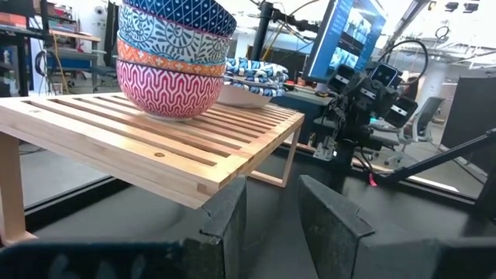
Query: Move the jaws to point at the yellow bowl located at [132, 54]: how far each way? (Unit: m)
Result: 0.128 meters left / 0.052 meters up
Query: Does the end effector need a leftward or rightward shift to align with the light-blue bowl located at [157, 36]?
Result: left
Query: left or right to line up w/ the red bowl located at [174, 95]?
Result: left
Query: Homework: in the wrist camera image, how far above or below the gripper axis is the red bowl located at [174, 95]? (Unit: m)
Result: 0.012 meters up
